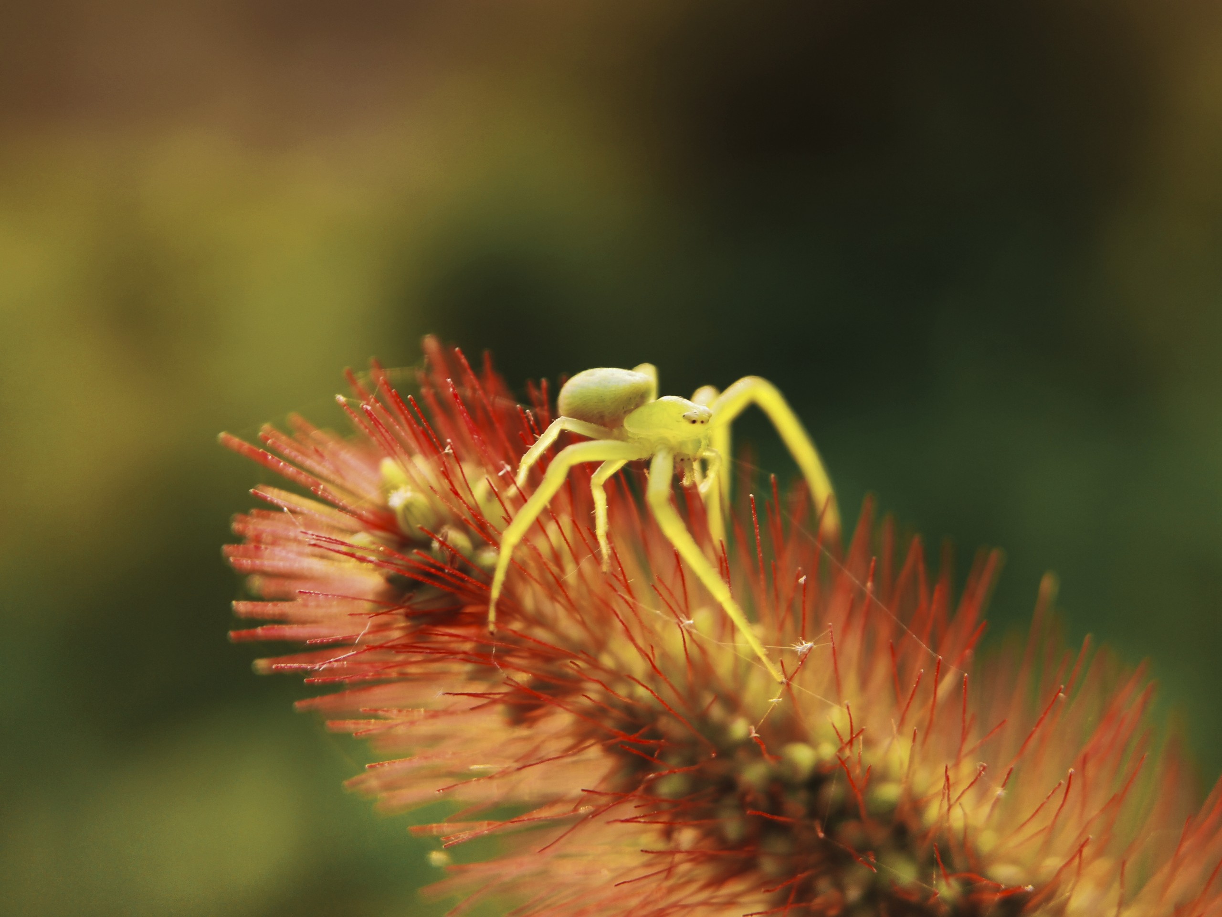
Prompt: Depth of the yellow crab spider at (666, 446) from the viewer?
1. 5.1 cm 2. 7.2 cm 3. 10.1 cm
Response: 1

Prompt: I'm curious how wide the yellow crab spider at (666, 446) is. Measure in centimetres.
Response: 1.5 cm

